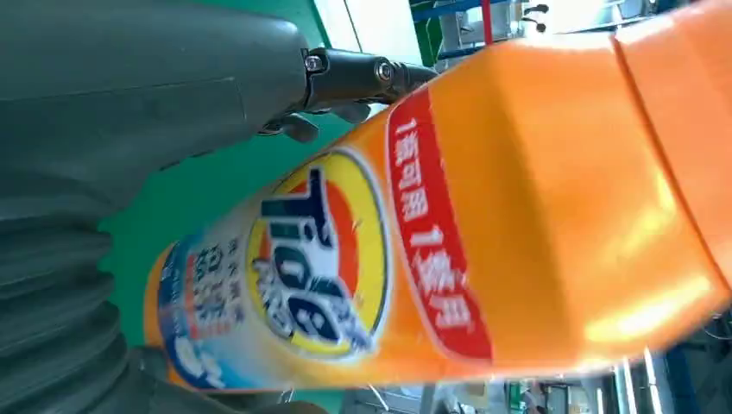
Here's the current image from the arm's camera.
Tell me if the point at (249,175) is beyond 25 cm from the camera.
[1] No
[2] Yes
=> [2]
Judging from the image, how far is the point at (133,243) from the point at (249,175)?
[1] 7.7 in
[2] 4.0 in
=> [1]
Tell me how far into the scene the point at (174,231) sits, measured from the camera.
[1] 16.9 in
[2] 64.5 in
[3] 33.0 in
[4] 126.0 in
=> [1]
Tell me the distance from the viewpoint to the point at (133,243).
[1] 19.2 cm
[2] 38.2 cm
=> [2]
